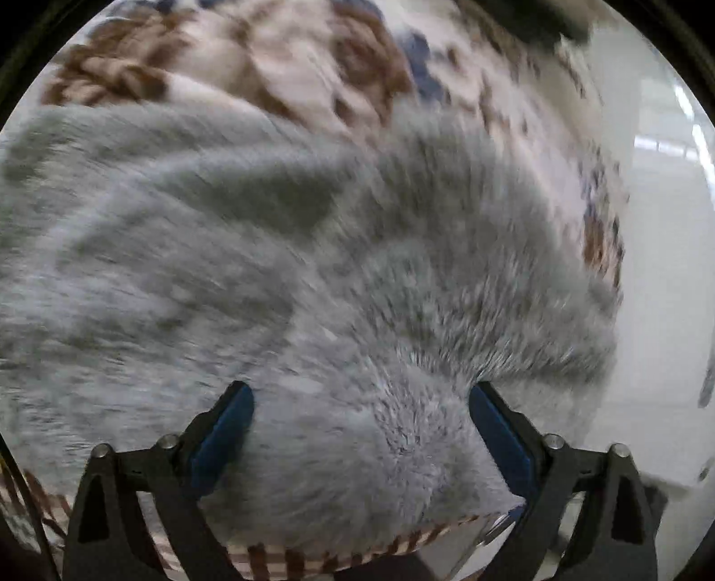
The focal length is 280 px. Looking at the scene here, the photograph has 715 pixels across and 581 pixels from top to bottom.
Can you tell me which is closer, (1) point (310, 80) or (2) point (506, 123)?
(1) point (310, 80)

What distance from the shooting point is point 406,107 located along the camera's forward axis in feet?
0.51

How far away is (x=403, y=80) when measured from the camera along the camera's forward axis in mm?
154

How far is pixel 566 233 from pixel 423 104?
20.9cm

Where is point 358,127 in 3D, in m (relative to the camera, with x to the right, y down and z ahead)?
(0.000, -0.099, 0.145)

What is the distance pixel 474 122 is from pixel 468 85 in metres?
0.04

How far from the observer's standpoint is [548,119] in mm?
227

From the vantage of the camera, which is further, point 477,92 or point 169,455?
point 477,92

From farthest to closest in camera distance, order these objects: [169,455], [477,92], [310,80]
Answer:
1. [477,92]
2. [310,80]
3. [169,455]

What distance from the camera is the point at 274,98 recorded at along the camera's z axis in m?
0.12

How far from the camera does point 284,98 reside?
12.7cm

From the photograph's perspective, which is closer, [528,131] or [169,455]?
[169,455]

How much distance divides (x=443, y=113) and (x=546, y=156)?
0.506 feet

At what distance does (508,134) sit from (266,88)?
8.14 inches

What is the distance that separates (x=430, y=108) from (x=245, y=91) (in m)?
0.12

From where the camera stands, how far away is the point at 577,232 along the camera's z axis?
0.25 meters

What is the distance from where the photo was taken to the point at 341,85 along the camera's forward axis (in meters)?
0.14

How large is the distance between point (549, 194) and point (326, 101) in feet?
0.77

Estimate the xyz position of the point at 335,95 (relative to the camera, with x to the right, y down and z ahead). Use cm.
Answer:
(-1.4, -12.1, 13.8)

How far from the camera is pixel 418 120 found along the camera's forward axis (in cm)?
15.8

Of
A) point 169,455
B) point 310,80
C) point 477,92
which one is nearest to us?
point 169,455

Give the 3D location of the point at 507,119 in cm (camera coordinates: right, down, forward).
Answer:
(14.1, -16.6, 19.5)

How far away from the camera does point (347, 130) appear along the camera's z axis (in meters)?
0.14
